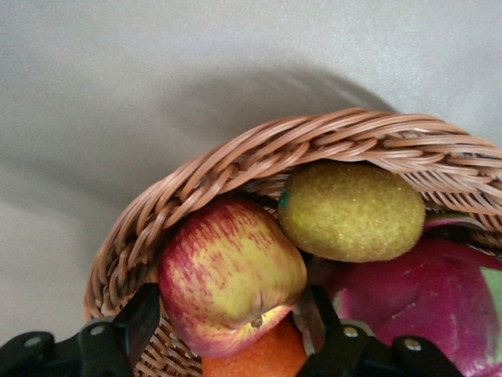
distance gripper fingertips→the apple near x=232, y=274 in cm?
5.2 centimeters
